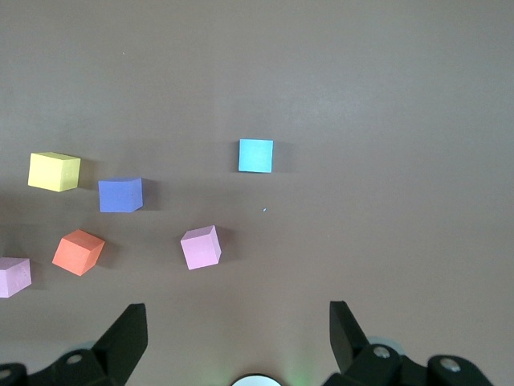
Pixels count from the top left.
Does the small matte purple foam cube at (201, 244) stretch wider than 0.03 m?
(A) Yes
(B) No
(A)
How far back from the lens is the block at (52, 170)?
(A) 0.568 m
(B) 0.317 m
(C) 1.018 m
(A)
